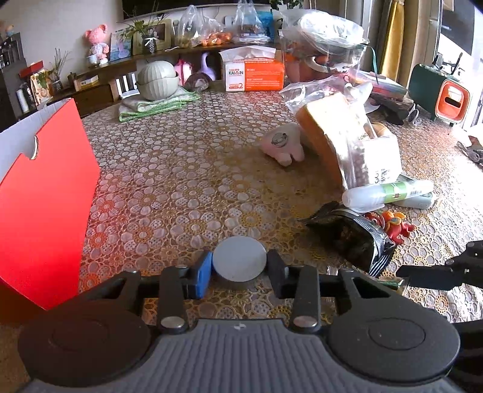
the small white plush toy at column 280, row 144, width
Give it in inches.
About 1.8 inches across.

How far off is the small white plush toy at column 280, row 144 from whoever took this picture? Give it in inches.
Close to 10.0 inches.

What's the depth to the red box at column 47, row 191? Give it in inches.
5.3 inches.

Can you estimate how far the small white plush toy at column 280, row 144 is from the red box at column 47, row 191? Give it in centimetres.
Roughly 24.3 centimetres.

